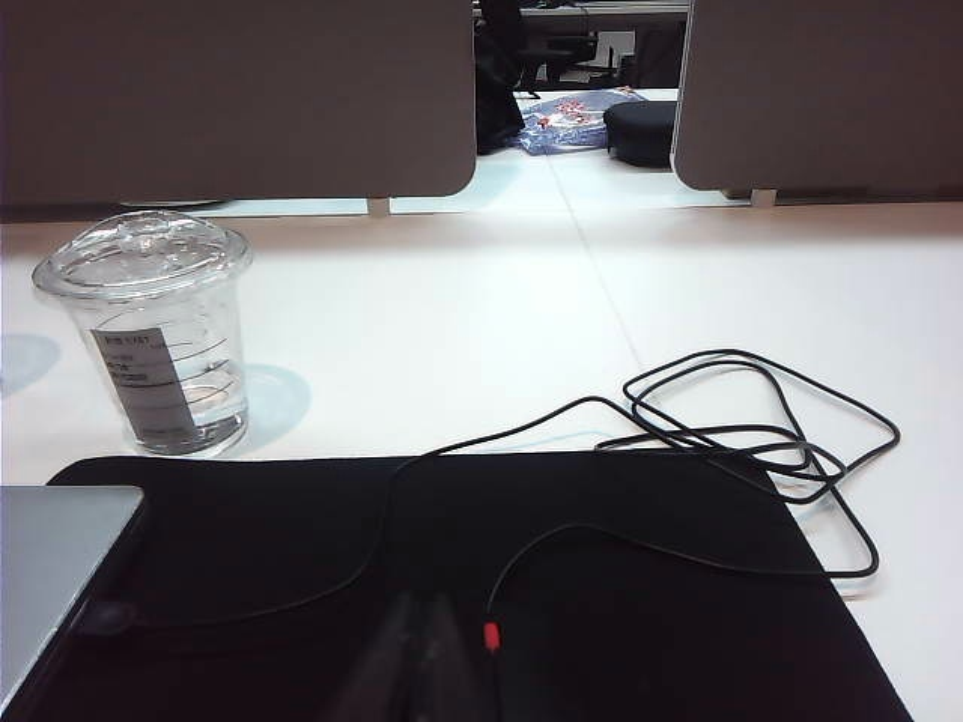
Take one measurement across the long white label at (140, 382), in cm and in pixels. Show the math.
Real span ≈ 3.1 cm
Edges: (118, 391), (175, 370)
Span in the image = √((175 - 118)² + (391 - 370)²) = 61 px
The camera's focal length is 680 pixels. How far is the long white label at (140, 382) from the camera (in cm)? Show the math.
Depth = focal length · real span / span in the image = 680 · 3.1 / 61 = 34.6 cm
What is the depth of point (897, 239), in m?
0.64
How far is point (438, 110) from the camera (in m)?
0.65
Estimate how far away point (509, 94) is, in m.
0.96
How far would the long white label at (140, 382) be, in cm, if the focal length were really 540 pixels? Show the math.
Depth = focal length · real span / span in the image = 540 · 3.1 / 61 = 27.4 cm
